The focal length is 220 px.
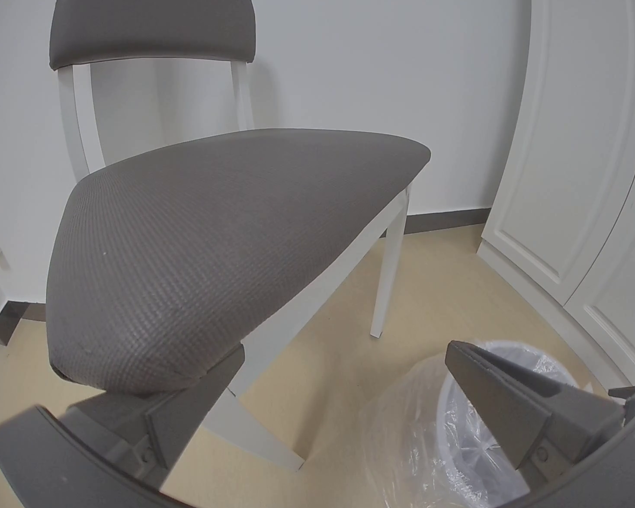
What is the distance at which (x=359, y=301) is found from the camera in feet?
2.06

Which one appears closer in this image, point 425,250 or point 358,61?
point 358,61

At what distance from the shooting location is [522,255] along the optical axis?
0.55 m

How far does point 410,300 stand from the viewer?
0.62 metres

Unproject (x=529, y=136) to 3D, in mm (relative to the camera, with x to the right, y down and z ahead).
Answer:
(634, -347, 433)

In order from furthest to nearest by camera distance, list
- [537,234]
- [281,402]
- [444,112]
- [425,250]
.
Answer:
[425,250] → [444,112] → [537,234] → [281,402]

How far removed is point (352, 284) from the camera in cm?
68.4

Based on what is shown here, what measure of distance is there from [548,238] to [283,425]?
834 millimetres

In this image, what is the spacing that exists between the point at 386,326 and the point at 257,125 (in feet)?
2.14

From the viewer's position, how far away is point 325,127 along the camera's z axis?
59.6cm

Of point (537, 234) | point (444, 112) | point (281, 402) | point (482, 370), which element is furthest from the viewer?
point (444, 112)

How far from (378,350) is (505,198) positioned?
0.65 meters

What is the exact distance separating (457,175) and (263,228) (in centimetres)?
95.0

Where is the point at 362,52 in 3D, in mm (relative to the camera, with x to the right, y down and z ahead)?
(113, -566, 474)

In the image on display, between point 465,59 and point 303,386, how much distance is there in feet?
3.57

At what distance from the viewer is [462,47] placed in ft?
1.53

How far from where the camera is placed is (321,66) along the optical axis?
19.22 inches

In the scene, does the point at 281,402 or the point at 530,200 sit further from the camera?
the point at 530,200

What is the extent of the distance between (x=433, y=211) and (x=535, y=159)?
46.1 centimetres

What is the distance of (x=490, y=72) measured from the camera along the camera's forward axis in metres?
0.52

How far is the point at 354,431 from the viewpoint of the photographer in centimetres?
36.2

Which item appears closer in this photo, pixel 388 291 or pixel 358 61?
pixel 388 291

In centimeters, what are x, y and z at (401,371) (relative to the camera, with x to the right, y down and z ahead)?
(18.3, 26.9, 45.6)
